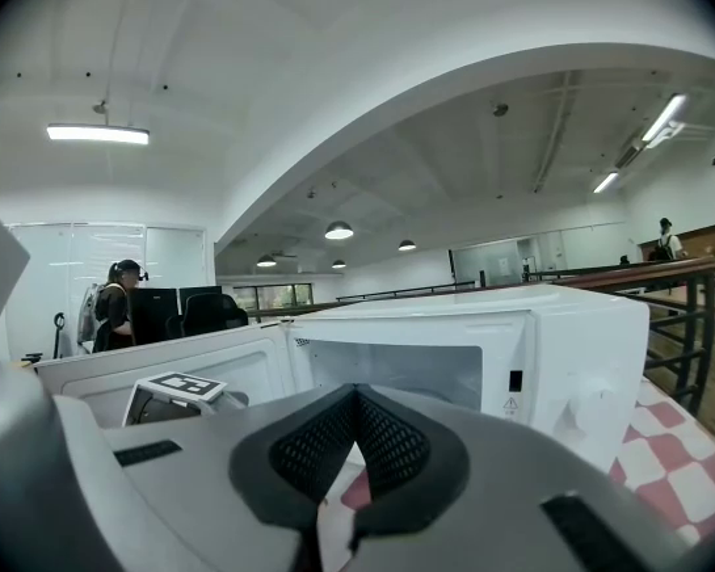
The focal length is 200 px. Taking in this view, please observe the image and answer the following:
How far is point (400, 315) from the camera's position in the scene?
21.0 centimetres

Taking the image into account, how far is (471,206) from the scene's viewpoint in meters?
4.674

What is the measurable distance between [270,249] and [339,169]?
336.8 cm

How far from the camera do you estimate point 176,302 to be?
3.835 feet

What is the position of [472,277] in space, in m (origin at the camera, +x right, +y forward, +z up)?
(3.253, 5.148, 0.256)

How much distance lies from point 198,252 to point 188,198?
89.7 centimetres

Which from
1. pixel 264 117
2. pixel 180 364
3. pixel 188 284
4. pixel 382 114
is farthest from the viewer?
pixel 188 284

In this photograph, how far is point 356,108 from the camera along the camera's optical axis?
3.518 ft

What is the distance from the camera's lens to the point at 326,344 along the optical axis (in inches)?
15.99

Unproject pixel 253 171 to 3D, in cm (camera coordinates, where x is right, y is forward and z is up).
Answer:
(-120.7, 200.1, 134.8)

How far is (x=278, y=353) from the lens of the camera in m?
0.301

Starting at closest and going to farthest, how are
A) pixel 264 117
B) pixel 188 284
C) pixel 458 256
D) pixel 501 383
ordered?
pixel 501 383, pixel 264 117, pixel 188 284, pixel 458 256

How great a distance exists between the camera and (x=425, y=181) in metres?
3.937

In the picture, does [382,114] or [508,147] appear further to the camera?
[508,147]

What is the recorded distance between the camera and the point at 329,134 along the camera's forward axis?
121.4 centimetres

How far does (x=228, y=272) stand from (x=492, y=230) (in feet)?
22.850

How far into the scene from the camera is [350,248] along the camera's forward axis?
6257mm

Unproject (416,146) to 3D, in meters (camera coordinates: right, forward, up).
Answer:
(0.978, 2.878, 2.342)

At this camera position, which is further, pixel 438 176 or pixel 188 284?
pixel 438 176

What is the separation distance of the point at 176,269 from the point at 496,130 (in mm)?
5327

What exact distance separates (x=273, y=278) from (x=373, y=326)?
5960 millimetres

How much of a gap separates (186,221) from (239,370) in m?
3.470

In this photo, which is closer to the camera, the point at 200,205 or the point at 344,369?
the point at 344,369
